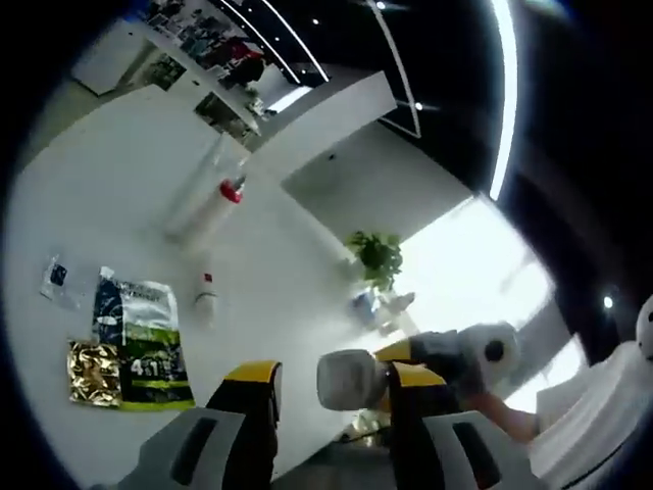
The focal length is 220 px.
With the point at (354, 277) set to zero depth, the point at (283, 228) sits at -0.4 m.
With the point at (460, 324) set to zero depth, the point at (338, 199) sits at 0.9 m.
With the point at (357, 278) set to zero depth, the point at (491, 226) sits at 0.9 m.
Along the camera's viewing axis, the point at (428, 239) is 2.4 m out.
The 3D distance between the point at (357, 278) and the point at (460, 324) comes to 1.6 m.
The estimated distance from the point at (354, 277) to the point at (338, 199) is 2.0 m.
